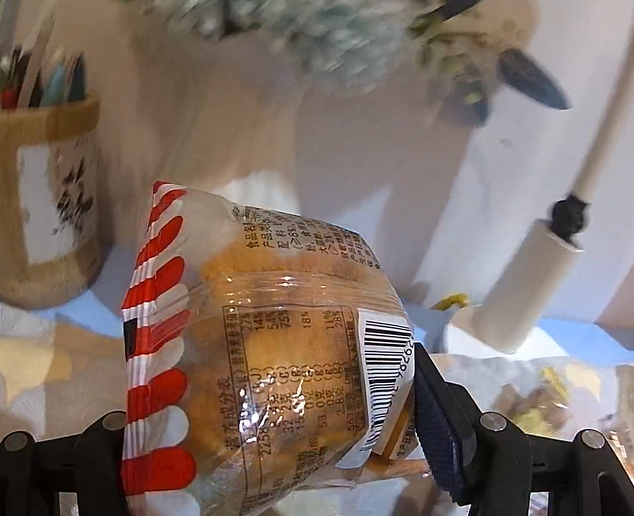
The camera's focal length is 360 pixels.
distance point x=42, y=14 and point x=221, y=9
a. 6.8 in
b. 3.2 in
a
Who's closer to the camera, point x=459, y=434 or point x=42, y=14?
a. point x=42, y=14
b. point x=459, y=434
b
please estimate depth for point x=476, y=438
a. 5.2 in
b. 18.7 in
c. 9.9 in
d. 2.7 in
d
Which has the larger distance to the camera, point x=221, y=9 or point x=7, y=167?
a. point x=7, y=167
b. point x=221, y=9
a
distance from point x=7, y=167 to point x=19, y=400?
a. 2.6 in
b. 4.4 in
c. 0.9 in
d. 1.6 in
b
